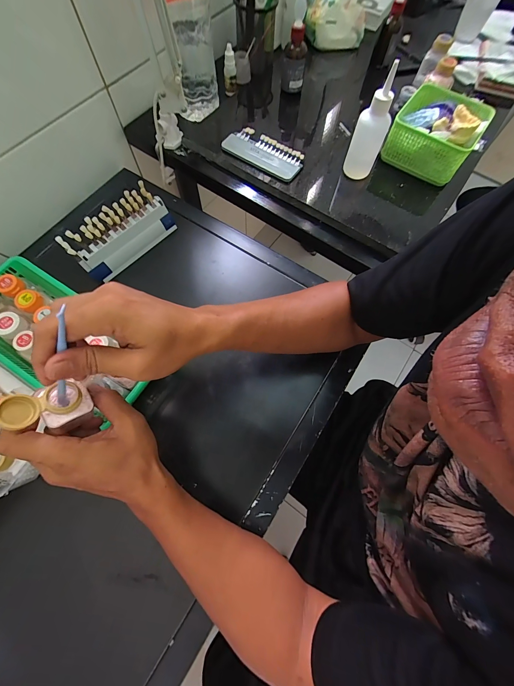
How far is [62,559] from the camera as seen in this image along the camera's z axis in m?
0.445

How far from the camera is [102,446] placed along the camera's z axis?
0.265 meters

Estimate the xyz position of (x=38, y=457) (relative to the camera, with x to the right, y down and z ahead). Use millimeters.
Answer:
(-190, 100, 239)

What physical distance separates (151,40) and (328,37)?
1.533 ft

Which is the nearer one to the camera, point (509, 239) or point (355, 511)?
point (509, 239)

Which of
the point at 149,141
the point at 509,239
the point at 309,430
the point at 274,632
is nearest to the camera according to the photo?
the point at 509,239

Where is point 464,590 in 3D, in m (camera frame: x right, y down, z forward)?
(0.159, 0.189, 0.211)

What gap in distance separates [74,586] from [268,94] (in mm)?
1078

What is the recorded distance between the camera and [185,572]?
0.946ft

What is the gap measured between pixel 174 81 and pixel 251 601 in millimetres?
715

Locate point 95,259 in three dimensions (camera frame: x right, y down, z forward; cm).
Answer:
(-26.8, -13.8, 45.9)

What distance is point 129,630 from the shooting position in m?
0.422

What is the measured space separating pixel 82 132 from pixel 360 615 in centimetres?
86.5

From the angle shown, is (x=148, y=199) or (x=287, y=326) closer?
(x=287, y=326)

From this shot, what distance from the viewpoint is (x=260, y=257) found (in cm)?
51.2

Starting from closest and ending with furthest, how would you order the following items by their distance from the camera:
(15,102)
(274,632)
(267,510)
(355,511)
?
(274,632) < (267,510) < (355,511) < (15,102)

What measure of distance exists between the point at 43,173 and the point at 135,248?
0.965 ft

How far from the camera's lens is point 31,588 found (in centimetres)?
40.6

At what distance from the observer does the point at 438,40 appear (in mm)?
543

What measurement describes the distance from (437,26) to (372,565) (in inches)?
59.90

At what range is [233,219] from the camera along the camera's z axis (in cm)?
89.8

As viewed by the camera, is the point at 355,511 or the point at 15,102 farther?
the point at 15,102

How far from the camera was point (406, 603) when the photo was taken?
35.0 cm
